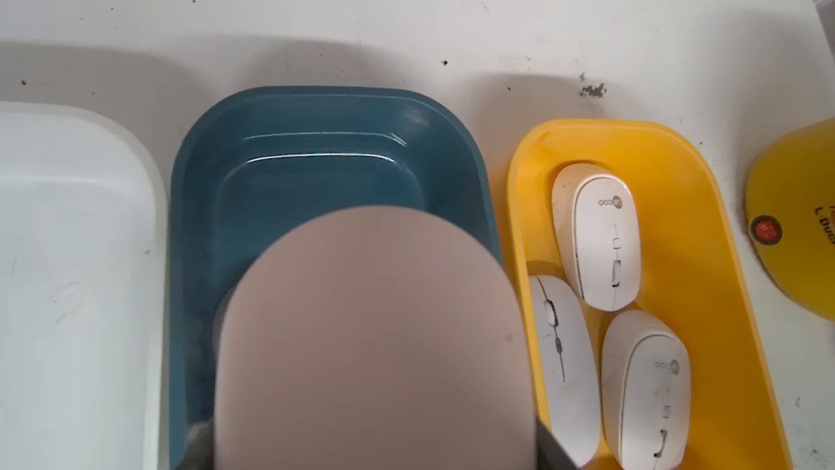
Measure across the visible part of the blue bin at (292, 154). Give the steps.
Physical size ~ 17.0 cm
Edges: (167, 302), (459, 122)
Apparent size = sqrt((459 - 167)**2 + (302 - 122)**2) = 343 px
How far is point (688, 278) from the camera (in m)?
0.32
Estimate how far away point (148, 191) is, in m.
0.20
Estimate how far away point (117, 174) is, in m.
0.24
